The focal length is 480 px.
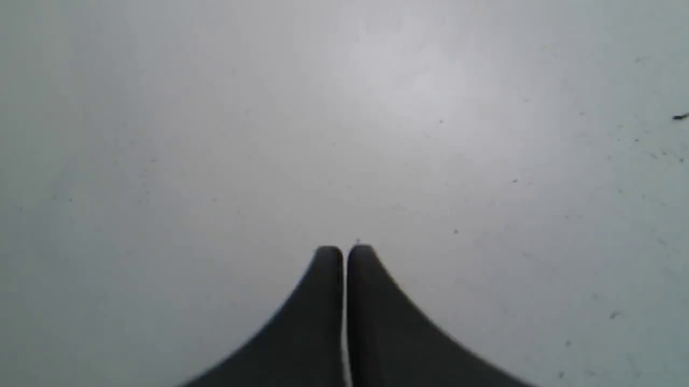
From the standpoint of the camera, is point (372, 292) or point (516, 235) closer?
point (372, 292)

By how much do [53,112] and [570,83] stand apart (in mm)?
204

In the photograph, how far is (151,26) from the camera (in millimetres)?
201

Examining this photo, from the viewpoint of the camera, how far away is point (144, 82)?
19.9 centimetres

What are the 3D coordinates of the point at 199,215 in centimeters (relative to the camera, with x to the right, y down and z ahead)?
(-5.3, 1.9, 18.5)

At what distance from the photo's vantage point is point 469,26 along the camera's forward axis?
0.167 m

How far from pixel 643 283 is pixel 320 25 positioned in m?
0.136

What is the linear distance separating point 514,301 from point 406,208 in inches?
1.74

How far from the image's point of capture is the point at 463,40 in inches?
6.57

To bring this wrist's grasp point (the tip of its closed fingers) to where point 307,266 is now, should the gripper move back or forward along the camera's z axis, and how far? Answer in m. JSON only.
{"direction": "forward", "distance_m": 0.050}

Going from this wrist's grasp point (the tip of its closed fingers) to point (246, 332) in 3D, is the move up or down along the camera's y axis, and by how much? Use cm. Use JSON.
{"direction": "down", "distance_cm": 3.0}

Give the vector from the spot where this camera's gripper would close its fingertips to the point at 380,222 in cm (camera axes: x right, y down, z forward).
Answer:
(1.3, -1.0, 4.5)

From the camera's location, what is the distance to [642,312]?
14.3 centimetres

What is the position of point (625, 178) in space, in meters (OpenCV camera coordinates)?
(0.087, 0.004, 0.149)

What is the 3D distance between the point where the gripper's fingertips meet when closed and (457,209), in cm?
5.6

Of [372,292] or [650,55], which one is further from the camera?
[650,55]

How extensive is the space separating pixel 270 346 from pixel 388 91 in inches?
4.58

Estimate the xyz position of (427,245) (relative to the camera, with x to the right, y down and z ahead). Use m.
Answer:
(0.030, 0.027, 0.162)

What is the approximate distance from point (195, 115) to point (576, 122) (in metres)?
0.137

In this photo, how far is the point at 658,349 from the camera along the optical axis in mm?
141

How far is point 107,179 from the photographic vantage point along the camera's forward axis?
0.198 m

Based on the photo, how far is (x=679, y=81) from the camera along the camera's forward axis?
0.149m

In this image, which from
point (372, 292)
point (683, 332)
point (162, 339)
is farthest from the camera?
point (162, 339)

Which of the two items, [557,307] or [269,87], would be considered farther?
[269,87]

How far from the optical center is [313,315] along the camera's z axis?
0.083 m

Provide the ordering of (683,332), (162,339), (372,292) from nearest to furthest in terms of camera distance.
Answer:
(372,292), (683,332), (162,339)

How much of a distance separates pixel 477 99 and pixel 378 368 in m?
0.117
